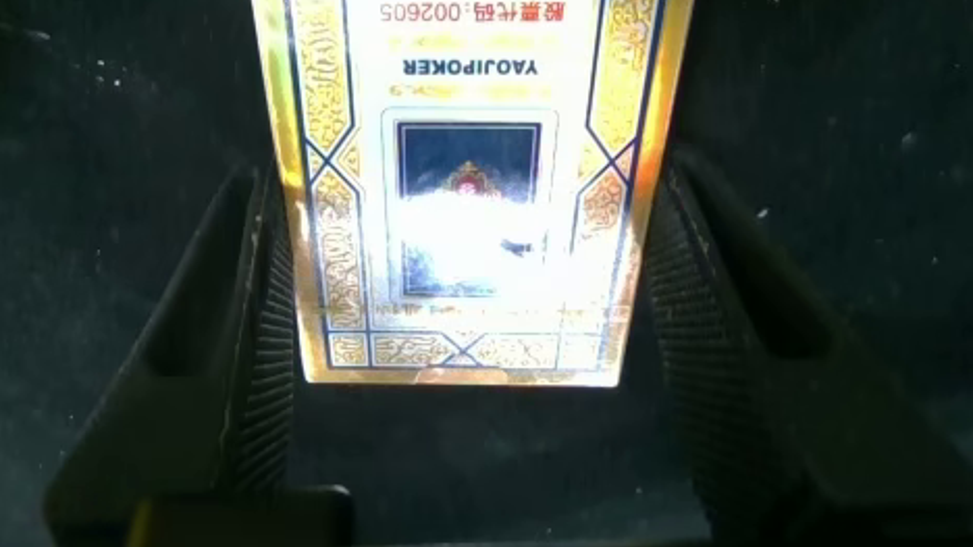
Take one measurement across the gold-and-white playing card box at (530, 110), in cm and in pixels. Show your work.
True span ≈ 6.1 cm
Opposite edges: (269, 110), (672, 110)
Apparent span = 672 - 269 = 403 px
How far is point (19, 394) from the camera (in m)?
0.153
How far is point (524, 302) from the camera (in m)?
0.120
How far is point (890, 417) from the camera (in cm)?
7.2
